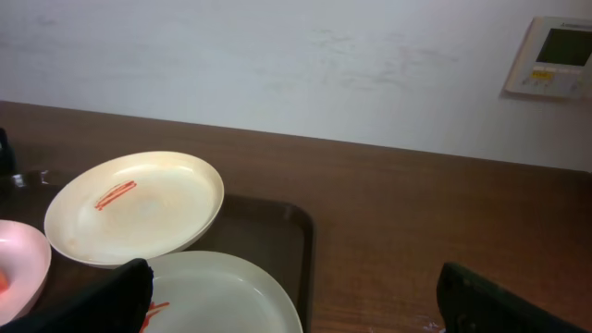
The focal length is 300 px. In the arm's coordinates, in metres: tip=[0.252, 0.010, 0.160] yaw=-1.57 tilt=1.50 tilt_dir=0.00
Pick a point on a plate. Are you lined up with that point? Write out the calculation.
Plate: at (136, 208)
Spot straight below the gripper: below the picture
Gap right in the picture ≈ -0.178 m
Gap up in the picture ≈ 0.223 m
Picture right, in the arm's axes = (cos(yaw), sin(yaw)) = (cos(-1.57), sin(-1.57)) = (0.001, -1.000)
Picture up, in the arm's axes = (-sin(yaw), cos(yaw)) = (1.000, 0.001)
Move = gap right × picture right + gap up × picture up = -0.178 × (0.001, -1.000) + 0.223 × (1.000, 0.001) = (0.223, 0.178) m
Goal = tip + move = (0.252, 0.010) + (0.223, 0.178) = (0.475, 0.188) m
Distance to move = √(0.223² + 0.178²) = 0.285 m
Lined up (within 0.02 m)? 0.285 ≥ 0.02, so no
